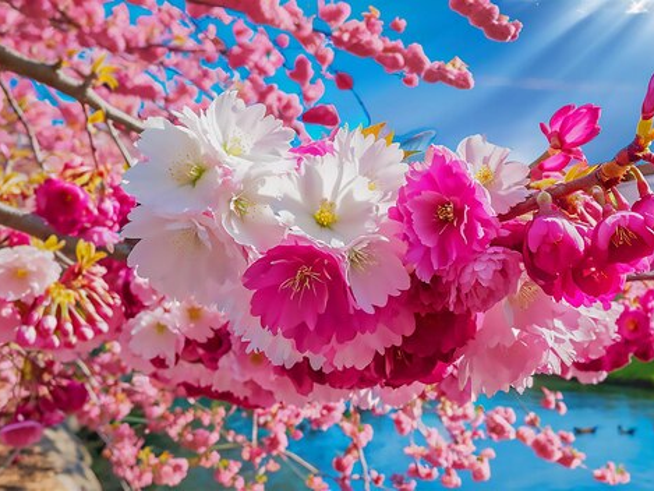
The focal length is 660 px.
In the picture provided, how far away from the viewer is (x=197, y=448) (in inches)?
115

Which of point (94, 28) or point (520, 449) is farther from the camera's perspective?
point (520, 449)

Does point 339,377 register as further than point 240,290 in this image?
Yes

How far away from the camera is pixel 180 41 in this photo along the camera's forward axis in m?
2.14

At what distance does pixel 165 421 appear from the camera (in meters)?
3.24

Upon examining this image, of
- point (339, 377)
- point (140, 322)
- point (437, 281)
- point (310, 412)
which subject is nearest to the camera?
point (437, 281)

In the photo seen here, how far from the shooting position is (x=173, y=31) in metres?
2.83

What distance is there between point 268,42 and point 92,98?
1.61 meters

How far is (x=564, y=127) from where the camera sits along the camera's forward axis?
349 millimetres

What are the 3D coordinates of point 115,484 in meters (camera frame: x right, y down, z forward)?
(-1.25, 1.42, 3.97)

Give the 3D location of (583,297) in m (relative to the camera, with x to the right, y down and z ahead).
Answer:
(0.13, 0.03, 0.33)

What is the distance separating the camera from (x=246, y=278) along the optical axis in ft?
1.16

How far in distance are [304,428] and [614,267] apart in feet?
17.4

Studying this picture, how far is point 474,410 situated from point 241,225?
2.22 meters

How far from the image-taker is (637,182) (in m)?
0.31

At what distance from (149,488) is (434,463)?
213 centimetres

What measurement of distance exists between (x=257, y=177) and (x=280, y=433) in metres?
2.39

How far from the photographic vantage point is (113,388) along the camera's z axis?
9.84ft

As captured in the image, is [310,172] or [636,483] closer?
[310,172]

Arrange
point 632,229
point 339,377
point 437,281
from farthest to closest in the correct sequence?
1. point 339,377
2. point 437,281
3. point 632,229

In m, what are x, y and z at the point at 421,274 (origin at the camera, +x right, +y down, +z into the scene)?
(0.05, 0.02, 0.34)

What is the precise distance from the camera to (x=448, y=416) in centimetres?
242

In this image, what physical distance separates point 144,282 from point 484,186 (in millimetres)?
602
